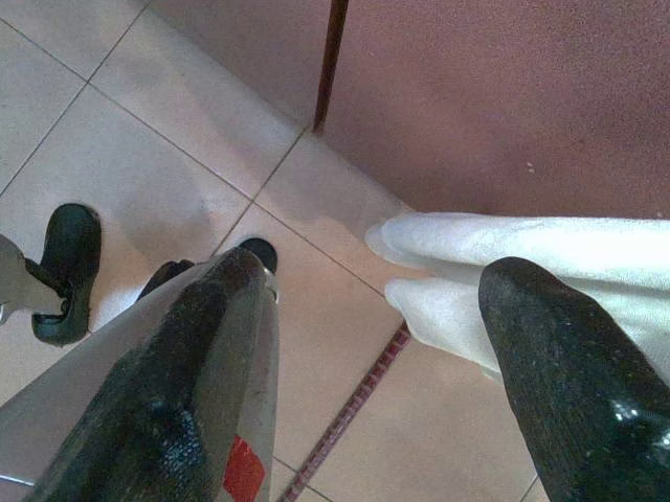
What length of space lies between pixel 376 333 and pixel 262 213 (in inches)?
9.90

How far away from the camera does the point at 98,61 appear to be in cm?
61.0

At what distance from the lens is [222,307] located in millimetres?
73

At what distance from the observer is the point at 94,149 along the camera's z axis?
24.15 inches

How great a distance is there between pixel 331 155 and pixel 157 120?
26.3 centimetres

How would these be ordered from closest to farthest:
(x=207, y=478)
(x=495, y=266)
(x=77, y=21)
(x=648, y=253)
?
(x=207, y=478), (x=495, y=266), (x=648, y=253), (x=77, y=21)

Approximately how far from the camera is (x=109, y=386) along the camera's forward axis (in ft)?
0.201

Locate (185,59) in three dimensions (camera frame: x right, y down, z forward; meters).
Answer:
(-0.224, -0.279, 0.617)

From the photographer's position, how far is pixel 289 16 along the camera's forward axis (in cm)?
32.6

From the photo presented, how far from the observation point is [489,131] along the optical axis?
0.284 meters

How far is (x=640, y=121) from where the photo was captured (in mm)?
197

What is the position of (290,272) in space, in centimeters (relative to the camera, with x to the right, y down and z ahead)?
(-7.0, 3.9, 63.7)

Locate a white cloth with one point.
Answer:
[500,235]

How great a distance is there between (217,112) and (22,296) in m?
0.350

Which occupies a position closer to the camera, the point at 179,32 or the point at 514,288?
the point at 514,288

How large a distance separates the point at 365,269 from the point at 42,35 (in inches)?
22.99

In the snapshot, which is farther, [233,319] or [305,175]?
[305,175]

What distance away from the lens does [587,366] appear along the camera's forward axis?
6.2cm
